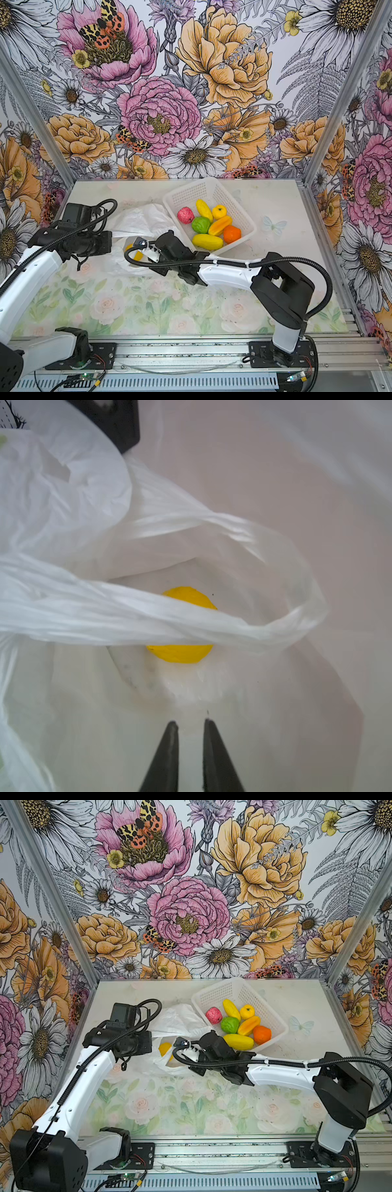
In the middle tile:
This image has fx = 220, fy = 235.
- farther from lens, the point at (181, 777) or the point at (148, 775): point at (181, 777)
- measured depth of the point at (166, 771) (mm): 62
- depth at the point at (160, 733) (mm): 194
